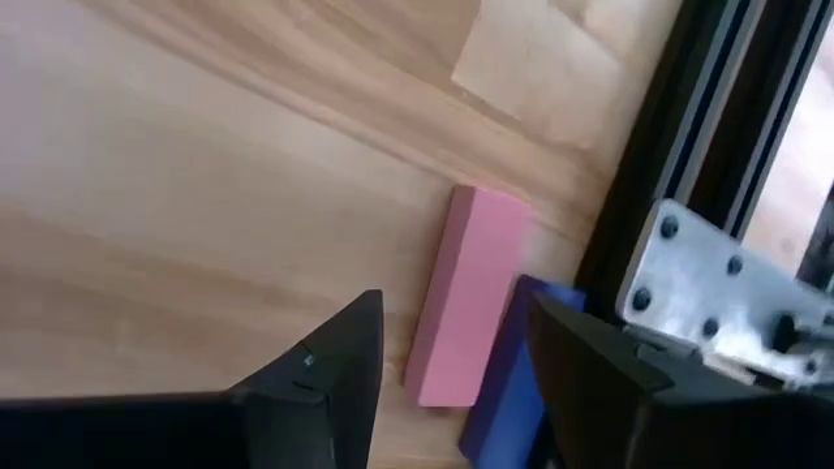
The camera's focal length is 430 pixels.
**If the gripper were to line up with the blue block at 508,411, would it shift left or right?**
right

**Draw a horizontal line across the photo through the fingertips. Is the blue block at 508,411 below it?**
yep

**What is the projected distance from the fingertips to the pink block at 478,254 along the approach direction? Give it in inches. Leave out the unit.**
1.7

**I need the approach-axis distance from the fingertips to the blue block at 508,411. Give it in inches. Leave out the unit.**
1.4

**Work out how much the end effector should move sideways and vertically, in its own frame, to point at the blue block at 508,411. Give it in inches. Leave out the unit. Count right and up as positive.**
[0.9, -2.7]

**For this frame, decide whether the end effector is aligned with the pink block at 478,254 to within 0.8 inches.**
yep

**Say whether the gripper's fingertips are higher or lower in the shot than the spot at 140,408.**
higher

